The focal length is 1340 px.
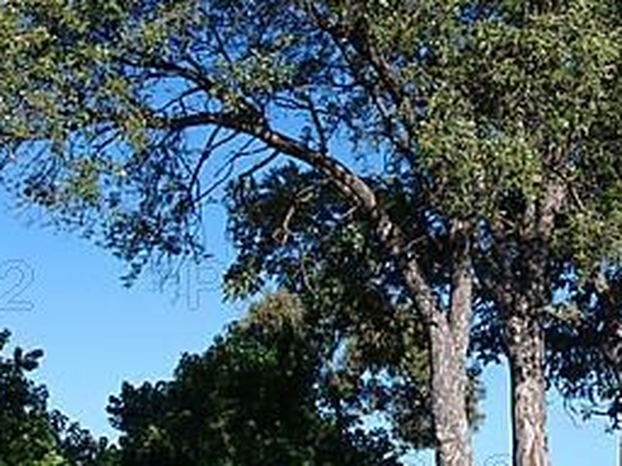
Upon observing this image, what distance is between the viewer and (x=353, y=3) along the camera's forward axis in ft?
57.6

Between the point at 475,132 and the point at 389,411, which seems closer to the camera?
the point at 475,132

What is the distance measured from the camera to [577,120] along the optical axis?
17.8 meters

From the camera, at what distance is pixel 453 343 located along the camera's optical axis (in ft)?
63.8

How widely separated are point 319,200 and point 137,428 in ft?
15.6

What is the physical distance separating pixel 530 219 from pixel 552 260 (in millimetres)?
1709

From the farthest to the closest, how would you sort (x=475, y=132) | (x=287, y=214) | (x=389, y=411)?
(x=389, y=411), (x=287, y=214), (x=475, y=132)

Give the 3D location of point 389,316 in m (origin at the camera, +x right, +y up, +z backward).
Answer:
(1.48, -1.57, -25.05)

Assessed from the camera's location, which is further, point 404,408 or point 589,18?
point 404,408

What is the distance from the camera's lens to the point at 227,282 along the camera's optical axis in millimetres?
20914

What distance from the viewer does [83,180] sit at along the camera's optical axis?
17014 mm

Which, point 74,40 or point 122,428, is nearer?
point 74,40

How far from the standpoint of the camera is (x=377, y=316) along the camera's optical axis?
2492 cm

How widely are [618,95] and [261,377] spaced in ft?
25.8

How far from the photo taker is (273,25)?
59.5ft

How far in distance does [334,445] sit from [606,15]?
861 centimetres

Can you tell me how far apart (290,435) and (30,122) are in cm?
763

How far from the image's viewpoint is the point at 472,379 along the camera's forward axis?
99.1ft

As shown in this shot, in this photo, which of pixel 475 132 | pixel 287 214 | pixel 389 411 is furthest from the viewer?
pixel 389 411

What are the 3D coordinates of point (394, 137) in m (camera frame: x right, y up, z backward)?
(1.20, 1.38, -19.20)

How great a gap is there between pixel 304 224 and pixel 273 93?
162 inches

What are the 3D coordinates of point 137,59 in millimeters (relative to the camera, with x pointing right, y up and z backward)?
(-2266, 2282, -17828)

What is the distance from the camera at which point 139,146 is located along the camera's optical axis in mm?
17299
